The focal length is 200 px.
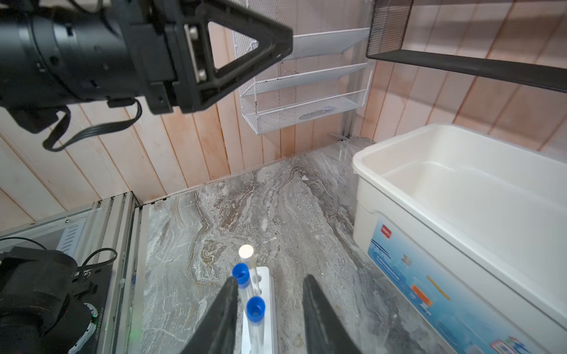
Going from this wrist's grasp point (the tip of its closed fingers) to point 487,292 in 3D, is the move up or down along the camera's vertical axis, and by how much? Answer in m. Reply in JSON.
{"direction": "down", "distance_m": 0.054}

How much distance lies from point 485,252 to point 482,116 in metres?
0.388

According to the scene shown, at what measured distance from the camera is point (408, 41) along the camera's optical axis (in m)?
0.495

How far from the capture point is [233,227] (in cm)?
43.2

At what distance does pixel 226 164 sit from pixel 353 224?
1.320 ft

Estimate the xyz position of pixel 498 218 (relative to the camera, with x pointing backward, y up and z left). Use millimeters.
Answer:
(-322, -68, -374)

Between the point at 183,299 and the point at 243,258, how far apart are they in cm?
21.1

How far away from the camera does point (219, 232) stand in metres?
0.424

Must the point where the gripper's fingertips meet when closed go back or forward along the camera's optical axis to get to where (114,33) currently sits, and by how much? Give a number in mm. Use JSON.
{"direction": "forward", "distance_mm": 26}

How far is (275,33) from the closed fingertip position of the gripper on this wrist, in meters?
0.144

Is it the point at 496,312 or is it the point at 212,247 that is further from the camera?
the point at 212,247

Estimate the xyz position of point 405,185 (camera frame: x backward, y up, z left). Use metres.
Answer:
(-0.393, -0.023, -0.270)

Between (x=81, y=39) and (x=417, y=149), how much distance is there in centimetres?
45.1

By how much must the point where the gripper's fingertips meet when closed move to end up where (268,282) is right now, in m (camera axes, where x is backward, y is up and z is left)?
(-0.196, -0.099, 0.000)

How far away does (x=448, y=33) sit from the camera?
0.426 meters

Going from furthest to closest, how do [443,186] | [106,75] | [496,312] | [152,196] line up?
[152,196]
[443,186]
[496,312]
[106,75]

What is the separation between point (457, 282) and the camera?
21.0 centimetres

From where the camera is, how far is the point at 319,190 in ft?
1.642

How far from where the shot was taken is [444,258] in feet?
0.701

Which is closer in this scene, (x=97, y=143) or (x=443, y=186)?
(x=443, y=186)

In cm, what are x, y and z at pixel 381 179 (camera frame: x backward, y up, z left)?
(-25.5, -0.8, -14.4)

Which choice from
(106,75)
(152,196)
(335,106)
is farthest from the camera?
(152,196)

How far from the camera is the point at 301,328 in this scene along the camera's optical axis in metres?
0.285

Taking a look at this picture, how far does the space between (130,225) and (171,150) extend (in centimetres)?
20.0

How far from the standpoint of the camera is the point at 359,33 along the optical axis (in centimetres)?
43.5

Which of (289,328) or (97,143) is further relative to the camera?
(97,143)

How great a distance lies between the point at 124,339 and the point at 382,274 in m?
0.414
